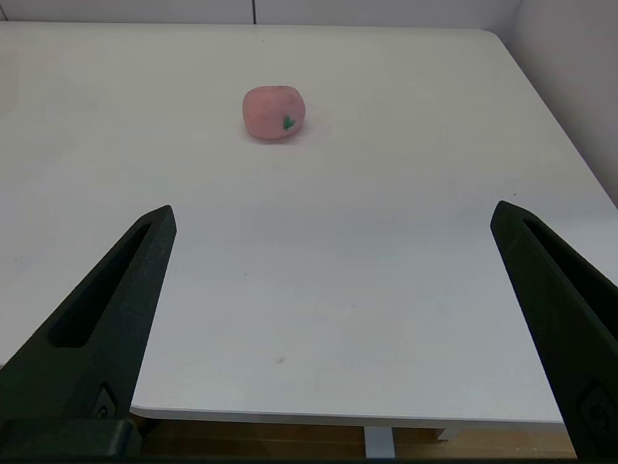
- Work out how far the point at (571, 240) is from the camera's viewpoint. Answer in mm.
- about 342 millimetres
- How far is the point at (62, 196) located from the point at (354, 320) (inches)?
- about 11.0 inches
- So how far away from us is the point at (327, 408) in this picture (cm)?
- about 24.2 centimetres
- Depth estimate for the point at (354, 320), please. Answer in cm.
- about 28.3 centimetres
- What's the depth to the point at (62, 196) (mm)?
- about 363 millimetres
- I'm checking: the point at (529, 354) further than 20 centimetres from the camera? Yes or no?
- yes
